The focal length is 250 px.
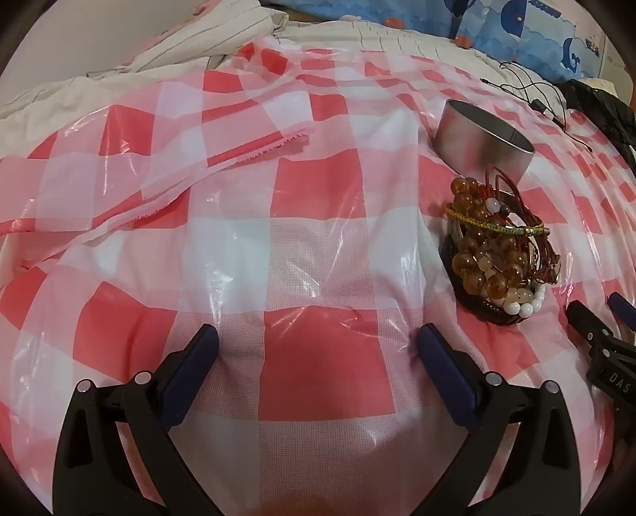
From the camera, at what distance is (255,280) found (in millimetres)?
119

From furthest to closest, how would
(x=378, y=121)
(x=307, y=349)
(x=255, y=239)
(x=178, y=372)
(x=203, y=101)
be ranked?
(x=203, y=101), (x=378, y=121), (x=255, y=239), (x=307, y=349), (x=178, y=372)

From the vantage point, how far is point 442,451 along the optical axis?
0.072m

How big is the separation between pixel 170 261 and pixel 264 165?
3.42 inches

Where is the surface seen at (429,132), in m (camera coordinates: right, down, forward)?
(0.116, -0.130, 0.208)

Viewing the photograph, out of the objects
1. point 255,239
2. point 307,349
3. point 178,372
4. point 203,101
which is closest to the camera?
point 178,372

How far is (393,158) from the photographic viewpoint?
0.502 ft

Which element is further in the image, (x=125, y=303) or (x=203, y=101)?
(x=203, y=101)

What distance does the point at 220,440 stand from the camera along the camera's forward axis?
0.246ft

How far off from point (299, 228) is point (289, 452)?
0.110 meters

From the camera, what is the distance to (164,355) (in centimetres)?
9.6

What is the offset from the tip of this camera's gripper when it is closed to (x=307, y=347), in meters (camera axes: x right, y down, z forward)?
(-0.004, 0.004, -0.029)

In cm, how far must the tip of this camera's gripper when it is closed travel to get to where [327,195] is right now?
7.5

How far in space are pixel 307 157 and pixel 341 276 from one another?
0.095 m

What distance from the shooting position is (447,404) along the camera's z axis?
0.233 ft

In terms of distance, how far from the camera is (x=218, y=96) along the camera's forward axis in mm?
235

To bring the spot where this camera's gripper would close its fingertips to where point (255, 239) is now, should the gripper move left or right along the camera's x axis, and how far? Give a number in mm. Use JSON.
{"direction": "left", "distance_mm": 32}

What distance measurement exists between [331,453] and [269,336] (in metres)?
0.058

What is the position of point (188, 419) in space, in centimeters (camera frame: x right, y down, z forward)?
(-5.5, 6.9, 7.9)

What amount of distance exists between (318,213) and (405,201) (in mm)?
54

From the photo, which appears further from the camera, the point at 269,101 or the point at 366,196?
the point at 269,101

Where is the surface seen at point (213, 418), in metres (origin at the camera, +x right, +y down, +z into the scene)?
(-0.043, 0.067, 0.081)

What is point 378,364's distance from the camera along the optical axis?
9.7 centimetres

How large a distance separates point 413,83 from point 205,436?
46.9cm

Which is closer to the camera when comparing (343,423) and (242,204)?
(343,423)

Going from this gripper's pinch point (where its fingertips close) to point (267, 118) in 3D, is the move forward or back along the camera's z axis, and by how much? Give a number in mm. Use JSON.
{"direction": "forward", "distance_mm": 38}

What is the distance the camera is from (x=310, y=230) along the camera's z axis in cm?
13.2
